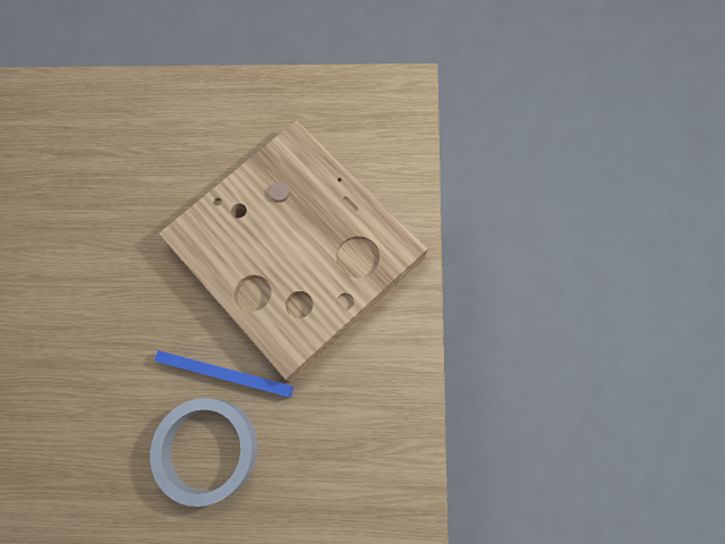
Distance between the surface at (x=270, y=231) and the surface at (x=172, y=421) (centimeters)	20.8
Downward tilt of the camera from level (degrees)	75
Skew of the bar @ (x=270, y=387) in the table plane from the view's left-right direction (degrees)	14
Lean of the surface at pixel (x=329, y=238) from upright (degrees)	90
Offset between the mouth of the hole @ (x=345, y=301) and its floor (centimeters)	0.7
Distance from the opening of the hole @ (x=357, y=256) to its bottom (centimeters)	0.7
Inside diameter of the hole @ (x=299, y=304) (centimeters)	2.8
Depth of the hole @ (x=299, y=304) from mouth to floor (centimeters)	1.4
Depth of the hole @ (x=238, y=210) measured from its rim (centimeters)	2.9
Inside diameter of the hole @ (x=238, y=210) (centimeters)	1.7
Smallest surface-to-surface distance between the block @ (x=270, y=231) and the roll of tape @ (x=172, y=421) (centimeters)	5.4
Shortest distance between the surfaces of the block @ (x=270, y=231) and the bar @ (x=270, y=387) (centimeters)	0.4
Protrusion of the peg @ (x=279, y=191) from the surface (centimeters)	0.7
